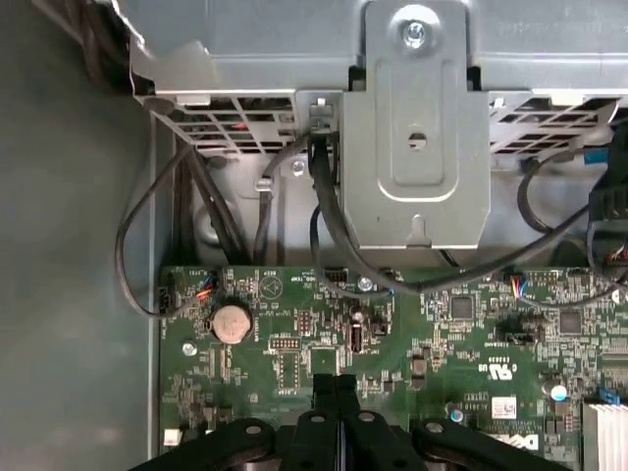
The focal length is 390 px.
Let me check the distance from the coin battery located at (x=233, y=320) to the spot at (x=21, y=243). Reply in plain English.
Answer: I get 107 mm.
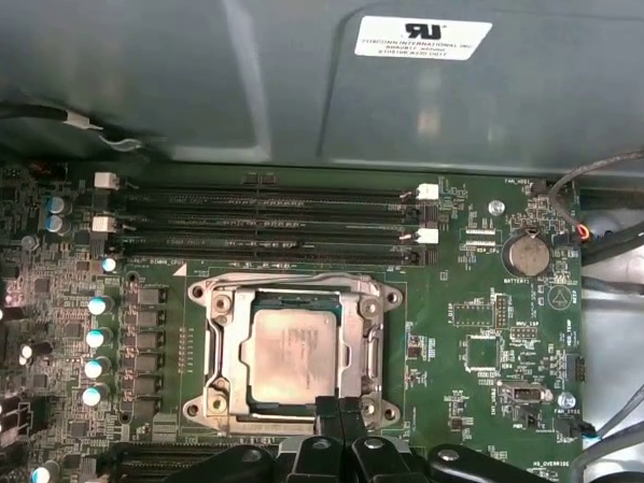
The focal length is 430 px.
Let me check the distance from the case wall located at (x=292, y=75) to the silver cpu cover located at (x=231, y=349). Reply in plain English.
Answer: I get 125 mm.
